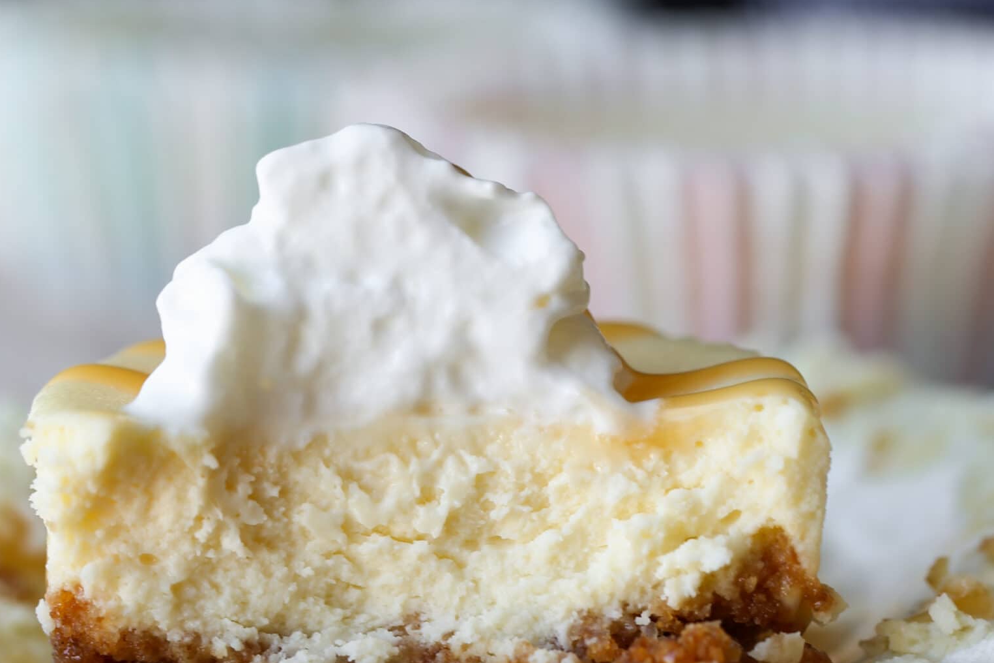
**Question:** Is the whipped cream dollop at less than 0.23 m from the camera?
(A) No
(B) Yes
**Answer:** B

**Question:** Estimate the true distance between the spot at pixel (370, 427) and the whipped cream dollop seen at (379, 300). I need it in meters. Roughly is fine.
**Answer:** 0.01 m.

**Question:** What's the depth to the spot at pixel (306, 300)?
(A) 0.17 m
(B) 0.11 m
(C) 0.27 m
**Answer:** A

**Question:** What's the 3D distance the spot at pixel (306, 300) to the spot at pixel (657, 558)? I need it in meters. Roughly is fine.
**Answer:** 0.03 m.

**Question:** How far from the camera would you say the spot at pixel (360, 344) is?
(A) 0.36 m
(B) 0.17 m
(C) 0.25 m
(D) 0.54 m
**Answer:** B

